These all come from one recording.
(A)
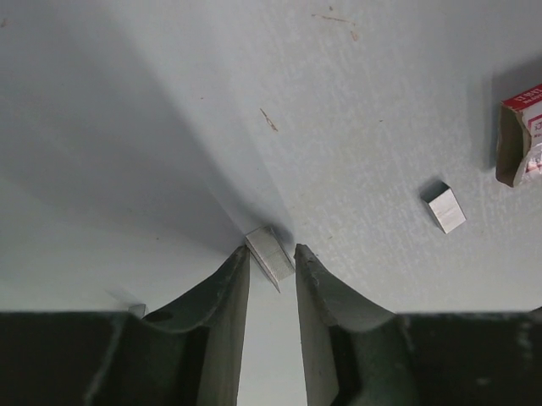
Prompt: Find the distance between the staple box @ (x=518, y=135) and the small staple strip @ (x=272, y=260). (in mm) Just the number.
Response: 113

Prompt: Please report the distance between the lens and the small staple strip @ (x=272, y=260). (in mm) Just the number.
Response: 143

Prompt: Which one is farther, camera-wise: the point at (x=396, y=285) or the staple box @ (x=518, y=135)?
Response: point at (x=396, y=285)

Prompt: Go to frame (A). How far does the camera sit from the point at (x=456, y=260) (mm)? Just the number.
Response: 185

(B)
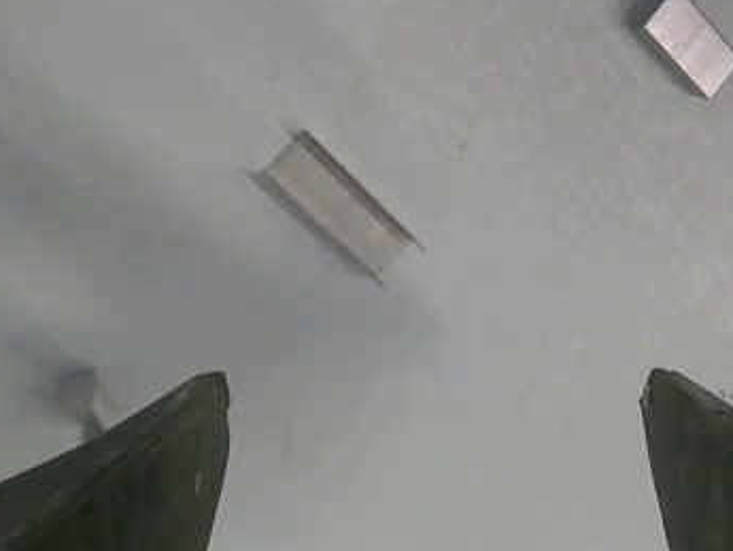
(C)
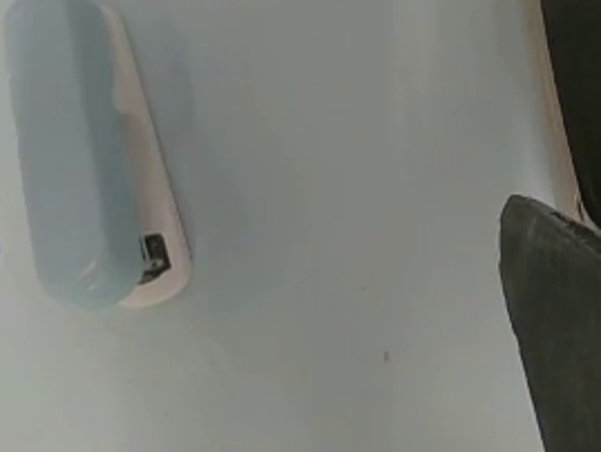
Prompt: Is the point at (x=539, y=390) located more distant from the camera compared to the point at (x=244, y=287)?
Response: nope

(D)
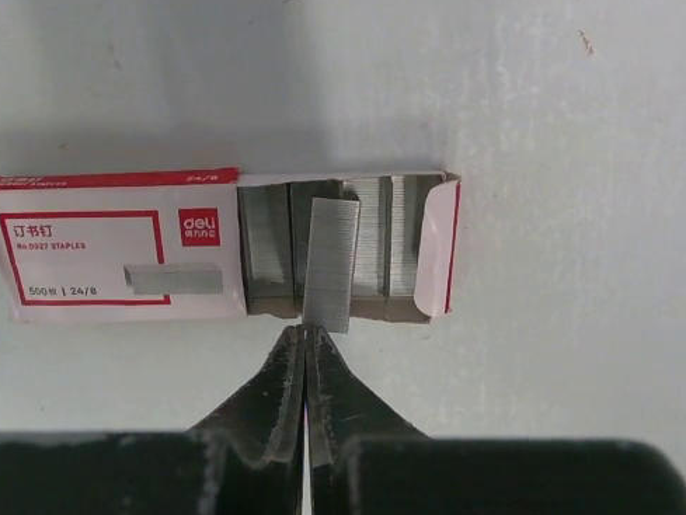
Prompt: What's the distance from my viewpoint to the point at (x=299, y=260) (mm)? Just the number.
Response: 144

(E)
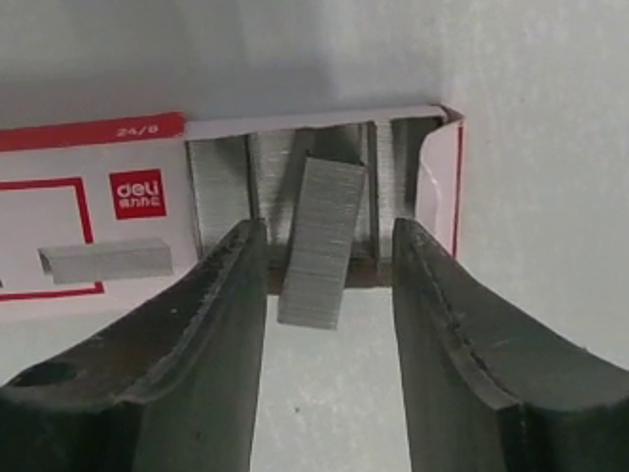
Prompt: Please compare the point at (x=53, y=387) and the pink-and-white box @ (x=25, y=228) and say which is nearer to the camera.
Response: point at (x=53, y=387)

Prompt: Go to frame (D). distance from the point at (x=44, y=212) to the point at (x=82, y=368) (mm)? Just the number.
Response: 59

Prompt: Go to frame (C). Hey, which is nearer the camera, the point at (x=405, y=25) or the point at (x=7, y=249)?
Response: point at (x=405, y=25)

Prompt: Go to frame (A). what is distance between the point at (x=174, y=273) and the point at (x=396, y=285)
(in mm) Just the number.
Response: 120

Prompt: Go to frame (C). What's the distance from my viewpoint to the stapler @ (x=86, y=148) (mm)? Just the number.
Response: 263

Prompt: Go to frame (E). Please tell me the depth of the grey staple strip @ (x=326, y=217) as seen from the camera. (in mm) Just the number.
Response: 153

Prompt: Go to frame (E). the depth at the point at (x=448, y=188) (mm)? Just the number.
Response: 150

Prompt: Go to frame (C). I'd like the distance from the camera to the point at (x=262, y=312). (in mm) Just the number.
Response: 294

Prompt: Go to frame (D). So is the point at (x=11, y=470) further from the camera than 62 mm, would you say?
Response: nope

